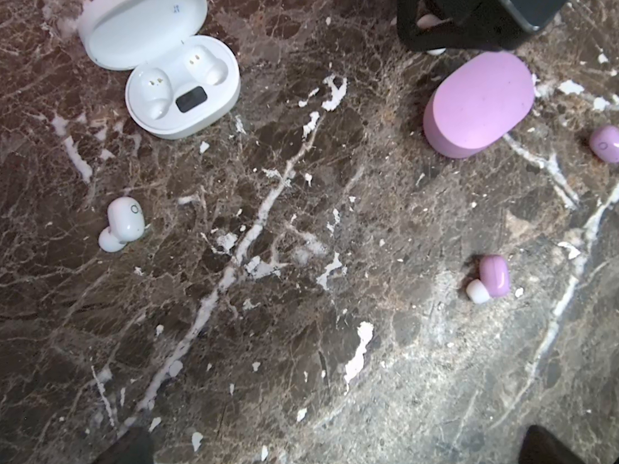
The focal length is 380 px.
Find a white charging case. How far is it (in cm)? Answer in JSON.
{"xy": [137, 27], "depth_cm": 17.4}
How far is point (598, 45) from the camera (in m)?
0.231
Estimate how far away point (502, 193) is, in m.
0.218
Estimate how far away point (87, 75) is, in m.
0.209
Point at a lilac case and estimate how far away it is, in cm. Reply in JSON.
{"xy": [482, 99], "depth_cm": 19.6}
